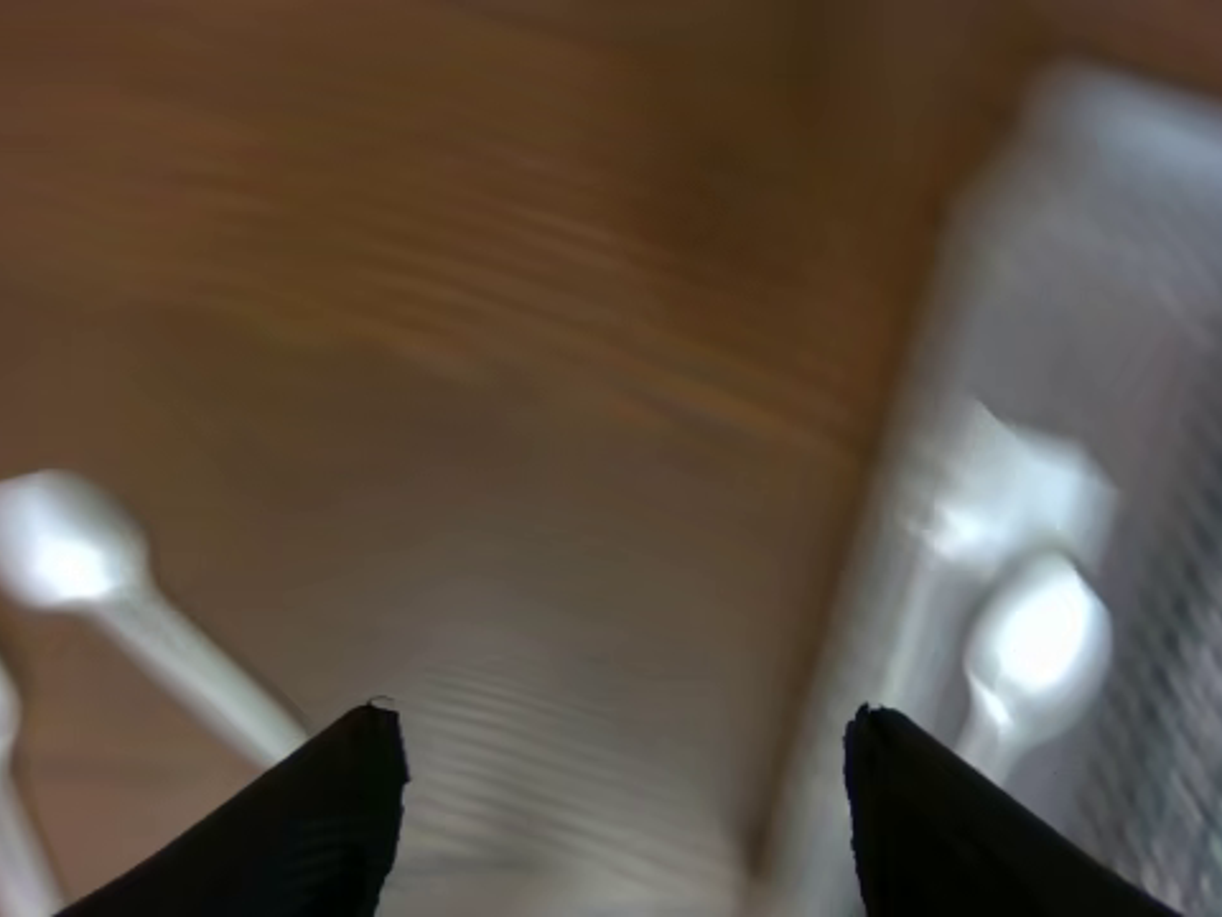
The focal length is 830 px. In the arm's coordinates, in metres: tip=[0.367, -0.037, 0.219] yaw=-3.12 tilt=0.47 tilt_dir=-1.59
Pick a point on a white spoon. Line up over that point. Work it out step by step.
White spoon: at (1042, 638)
Spot straight below the gripper: (602, 552)
Error right in the picture ≈ 0.176 m
Error up in the picture ≈ -0.034 m
Picture right, in the arm's axes = (cos(yaw), sin(yaw)) = (cos(-3.12), sin(-3.12)) = (-1.000, -0.022)
Picture up, in the arm's axes = (-sin(yaw), cos(yaw)) = (0.022, -1.000)
Move = error right · picture right + error up · picture up = 0.176 · (-1.000, -0.022) + (-0.034) · (0.022, -1.000) = (-0.177, 0.030) m
New position = tip + move = (0.367, -0.037) + (-0.177, 0.030) = (0.190, -0.007) m
Length of the move = √((-0.177)² + 0.030²) = 0.180 m
Already lined up (within 0.02 m)? 0.180 ≥ 0.02, so no
